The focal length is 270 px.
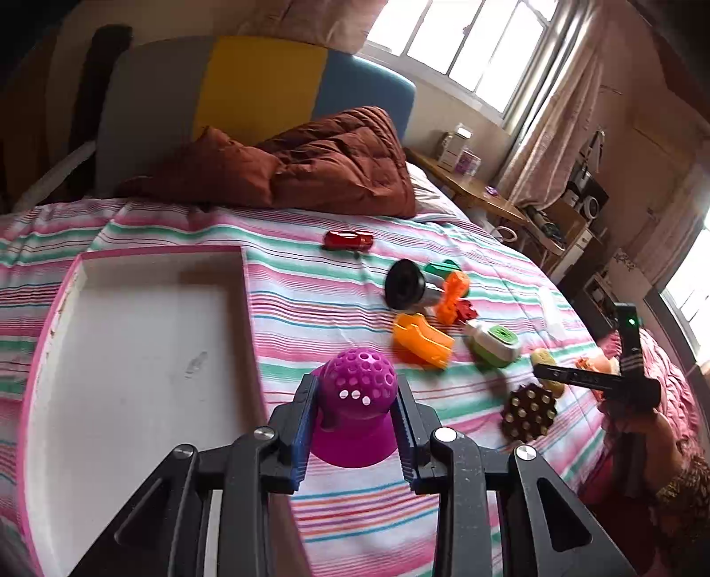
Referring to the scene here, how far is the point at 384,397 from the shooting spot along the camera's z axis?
0.320ft

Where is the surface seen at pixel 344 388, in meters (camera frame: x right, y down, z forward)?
(-0.003, 0.029, 0.098)

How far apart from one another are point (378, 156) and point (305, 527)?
580 millimetres

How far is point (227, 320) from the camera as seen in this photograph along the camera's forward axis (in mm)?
216

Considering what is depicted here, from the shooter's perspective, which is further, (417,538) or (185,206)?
(185,206)

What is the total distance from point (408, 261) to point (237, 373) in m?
0.211

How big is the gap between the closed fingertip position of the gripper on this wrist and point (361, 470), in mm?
88

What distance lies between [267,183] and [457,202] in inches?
31.96

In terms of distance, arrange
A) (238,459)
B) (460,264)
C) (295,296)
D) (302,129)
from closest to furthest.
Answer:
1. (238,459)
2. (295,296)
3. (460,264)
4. (302,129)

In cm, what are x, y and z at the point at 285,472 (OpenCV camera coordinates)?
(-1.8, 4.4, 6.3)

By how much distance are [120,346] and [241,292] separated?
0.121 metres

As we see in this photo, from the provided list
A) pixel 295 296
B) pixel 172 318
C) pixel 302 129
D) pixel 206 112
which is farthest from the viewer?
pixel 206 112

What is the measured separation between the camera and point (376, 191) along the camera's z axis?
44.3cm

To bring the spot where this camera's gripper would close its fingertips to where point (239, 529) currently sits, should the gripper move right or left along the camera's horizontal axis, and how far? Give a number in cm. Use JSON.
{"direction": "left", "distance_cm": 2.3}

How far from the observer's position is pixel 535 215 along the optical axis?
1416 millimetres

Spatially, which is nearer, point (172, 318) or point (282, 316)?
point (172, 318)

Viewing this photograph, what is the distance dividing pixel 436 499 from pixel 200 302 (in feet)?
0.843

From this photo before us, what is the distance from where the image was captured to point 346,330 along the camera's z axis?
26.2cm

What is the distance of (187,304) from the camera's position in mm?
211

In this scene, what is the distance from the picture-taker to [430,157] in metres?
1.174

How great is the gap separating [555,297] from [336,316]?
0.643 meters

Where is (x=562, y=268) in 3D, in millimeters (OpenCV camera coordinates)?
(1803, -355, 1821)

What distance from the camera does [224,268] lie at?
245mm

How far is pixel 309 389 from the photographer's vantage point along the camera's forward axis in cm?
10.3

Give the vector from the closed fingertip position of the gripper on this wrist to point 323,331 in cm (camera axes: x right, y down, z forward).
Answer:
(-2.7, -1.5, 12.3)

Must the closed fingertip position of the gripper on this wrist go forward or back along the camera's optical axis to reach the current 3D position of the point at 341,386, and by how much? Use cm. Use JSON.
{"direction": "back", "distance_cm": 3.2}

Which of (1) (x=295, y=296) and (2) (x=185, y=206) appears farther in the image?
(2) (x=185, y=206)
